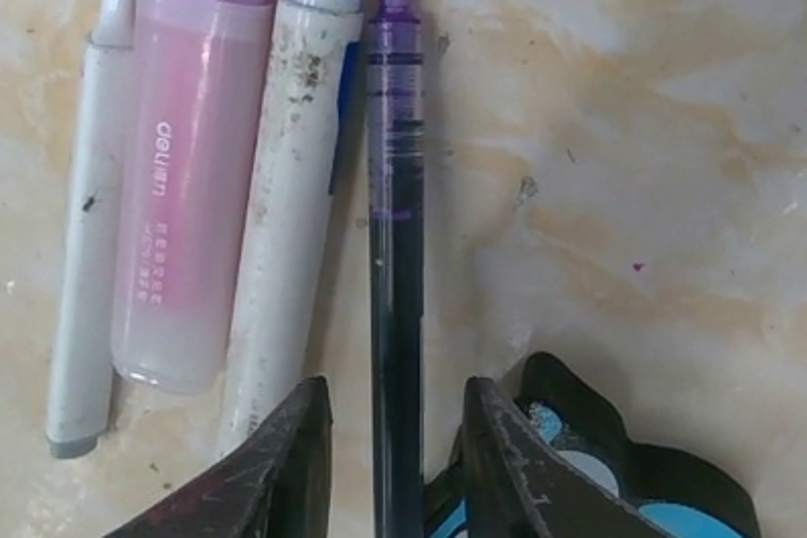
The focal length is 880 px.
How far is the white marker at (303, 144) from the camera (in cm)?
14.9
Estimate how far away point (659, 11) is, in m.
0.145
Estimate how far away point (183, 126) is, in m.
0.155
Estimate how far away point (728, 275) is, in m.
0.159
